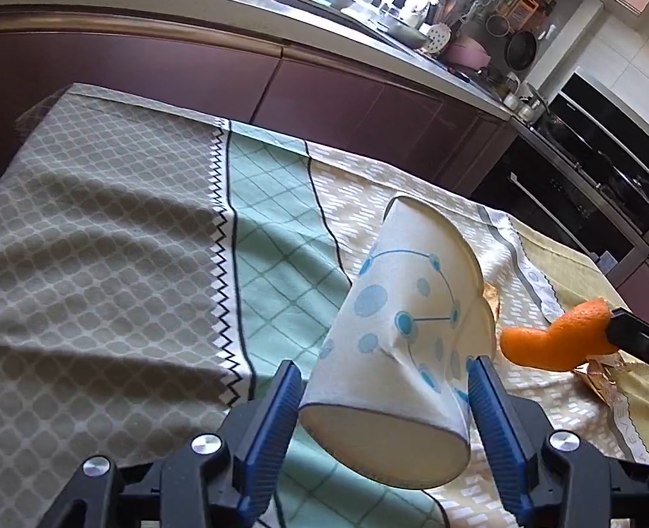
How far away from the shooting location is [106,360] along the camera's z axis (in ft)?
0.510

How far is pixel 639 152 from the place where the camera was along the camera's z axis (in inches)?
59.83

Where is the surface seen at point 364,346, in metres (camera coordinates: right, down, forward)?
(0.010, 0.021, 0.100)

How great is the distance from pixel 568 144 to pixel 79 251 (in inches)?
78.70

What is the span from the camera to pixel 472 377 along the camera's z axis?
0.350 ft

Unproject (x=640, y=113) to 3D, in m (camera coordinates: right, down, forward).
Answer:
(1.681, -0.843, 1.518)

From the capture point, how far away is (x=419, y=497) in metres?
0.175

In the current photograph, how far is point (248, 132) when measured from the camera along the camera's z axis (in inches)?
14.36

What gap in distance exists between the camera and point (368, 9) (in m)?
1.268

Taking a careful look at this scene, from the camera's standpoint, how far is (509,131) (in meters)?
1.602

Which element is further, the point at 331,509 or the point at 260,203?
the point at 260,203

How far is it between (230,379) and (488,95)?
194.9cm

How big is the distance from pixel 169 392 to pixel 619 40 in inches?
98.91

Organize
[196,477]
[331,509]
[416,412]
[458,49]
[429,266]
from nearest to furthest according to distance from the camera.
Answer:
[196,477] < [416,412] < [429,266] < [331,509] < [458,49]

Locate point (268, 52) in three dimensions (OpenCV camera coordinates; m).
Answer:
(-0.105, -0.354, 0.595)

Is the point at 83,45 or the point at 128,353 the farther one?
the point at 83,45

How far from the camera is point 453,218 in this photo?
0.474 metres

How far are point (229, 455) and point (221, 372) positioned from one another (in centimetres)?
10.9

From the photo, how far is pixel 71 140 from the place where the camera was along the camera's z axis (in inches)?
9.54

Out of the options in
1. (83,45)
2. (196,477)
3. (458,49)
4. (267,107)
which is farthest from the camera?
(458,49)

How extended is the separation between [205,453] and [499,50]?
92.58 inches

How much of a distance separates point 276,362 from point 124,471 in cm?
13.2
